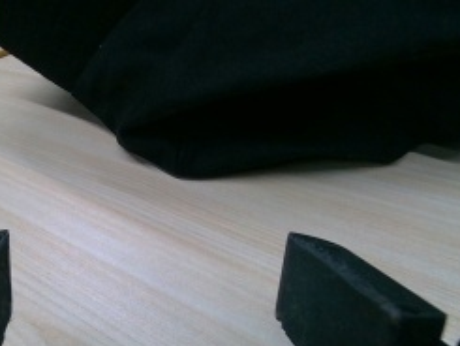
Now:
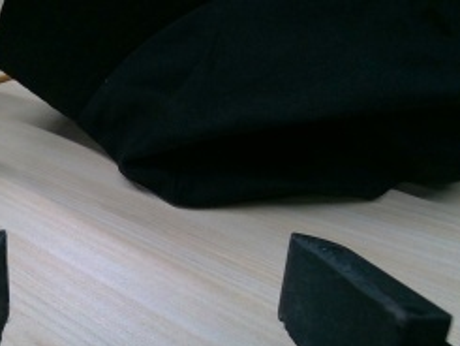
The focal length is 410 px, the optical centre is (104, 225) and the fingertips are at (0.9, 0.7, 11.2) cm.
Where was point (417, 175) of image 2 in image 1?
[437, 135]
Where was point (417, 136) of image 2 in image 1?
[440, 90]
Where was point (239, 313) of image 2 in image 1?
[245, 286]
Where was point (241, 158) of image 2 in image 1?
[246, 124]
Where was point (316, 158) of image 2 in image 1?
[327, 121]
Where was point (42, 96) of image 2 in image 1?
[36, 68]
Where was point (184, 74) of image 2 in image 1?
[183, 33]
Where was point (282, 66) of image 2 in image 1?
[288, 18]
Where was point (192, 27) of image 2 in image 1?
out of view
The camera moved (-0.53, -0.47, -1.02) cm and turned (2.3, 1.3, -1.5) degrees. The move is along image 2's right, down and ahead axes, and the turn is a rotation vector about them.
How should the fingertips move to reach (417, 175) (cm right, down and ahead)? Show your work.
Same point in image 1: (437, 135)
Lens distortion: small, but there's too little parallax to triangulate reliably
Depth by eye ≈ 19.4 cm
Right of the camera ≈ 15.0 cm
Down from the camera ≈ -2.4 cm
Offset = (right, down, depth) - fingertips = (15.0, -2.4, 19.4) - (0.9, 0.7, 11.2) = (14.1, -3.1, 8.2) cm
Between the fingers? no
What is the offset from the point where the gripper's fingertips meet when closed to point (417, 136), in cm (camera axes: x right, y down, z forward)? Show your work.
Same point in image 1: (440, 90)
Lens distortion: small
Corrected for the turn = (440, 90) rotated by (-2.3, -1.3, 1.5) degrees = (424, 119)
Shift in y = 119 - 136 = -17 px
Pixels from centre = 119 - 225 = -106 px
Depth = (focal length × move down - pixels from centre × move ahead) / shift = (410 × (-0.47) - (-106) × (-1.02)) / (-17) = (-192.7 - 108.12) / (-17) = -300.82 / (-17) = 17.7 cm
Right of the camera ≈ 13.7 cm
Down from the camera ≈ -3.9 cm
Offset = (right, down, depth) - fingertips = (13.7, -3.9, 17.7) - (0.9, 0.7, 11.2) = (12.8, -4.6, 6.5) cm
Between the fingers? no
